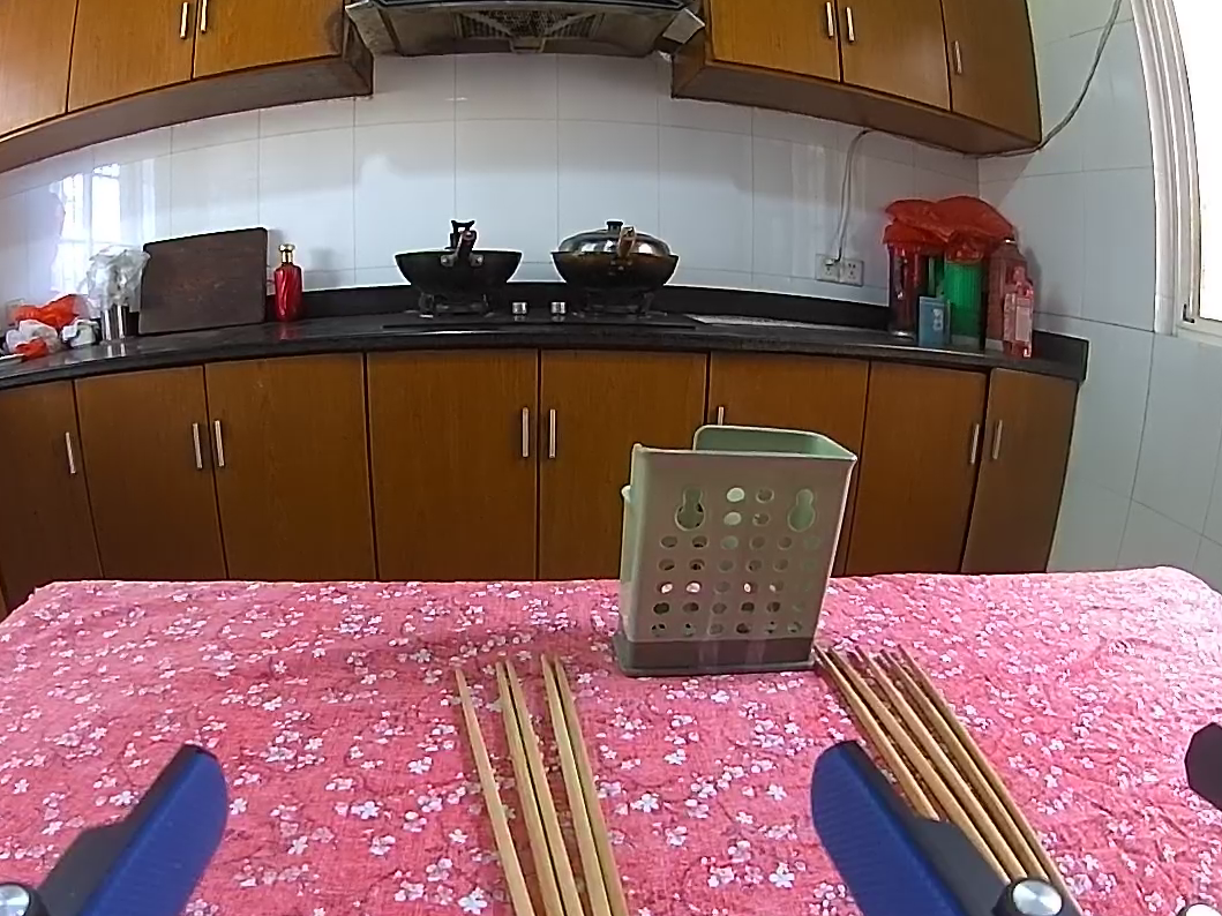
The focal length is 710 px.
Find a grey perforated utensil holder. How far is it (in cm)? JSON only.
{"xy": [734, 519], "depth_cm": 39.8}
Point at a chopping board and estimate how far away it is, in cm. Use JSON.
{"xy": [195, 280], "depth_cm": 186.9}
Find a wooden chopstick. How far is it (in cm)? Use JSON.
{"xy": [484, 770], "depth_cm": 34.2}
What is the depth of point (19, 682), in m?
0.39
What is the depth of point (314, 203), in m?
1.88
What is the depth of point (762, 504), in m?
0.39
